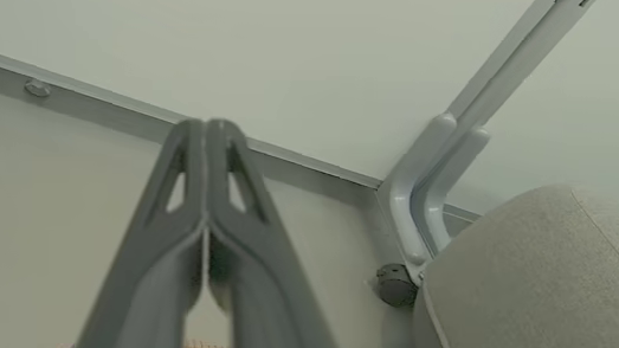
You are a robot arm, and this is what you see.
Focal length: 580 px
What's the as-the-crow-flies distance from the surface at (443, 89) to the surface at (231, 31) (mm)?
327
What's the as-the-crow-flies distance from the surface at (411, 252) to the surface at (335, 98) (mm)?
244
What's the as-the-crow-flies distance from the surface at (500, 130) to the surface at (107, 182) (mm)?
599
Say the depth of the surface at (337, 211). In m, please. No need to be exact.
0.99
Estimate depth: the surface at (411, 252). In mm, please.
889
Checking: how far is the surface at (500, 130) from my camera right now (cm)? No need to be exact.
96
